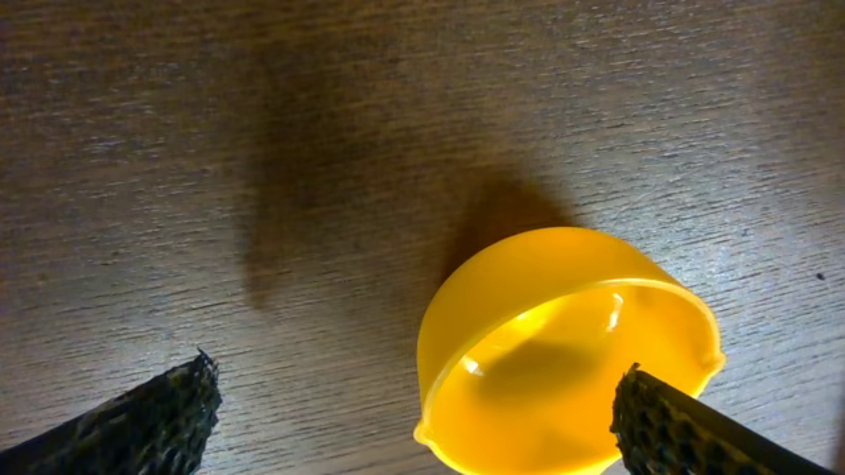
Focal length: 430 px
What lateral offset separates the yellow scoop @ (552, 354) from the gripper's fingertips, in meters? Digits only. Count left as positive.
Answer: -0.04
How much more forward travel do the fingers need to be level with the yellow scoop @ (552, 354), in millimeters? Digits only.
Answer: 25
